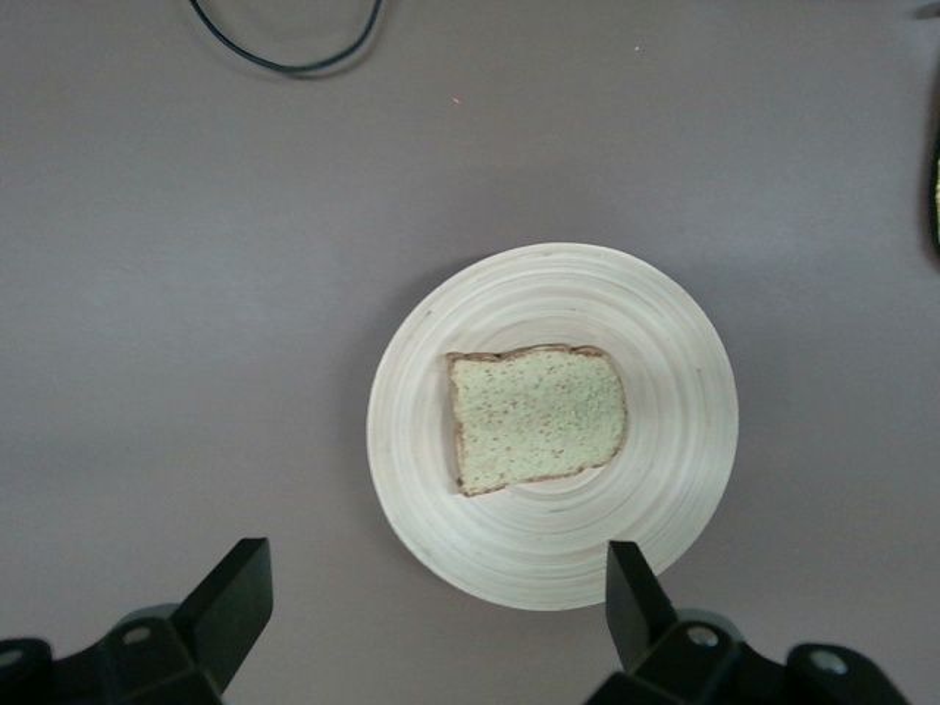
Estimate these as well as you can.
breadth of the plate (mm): 306
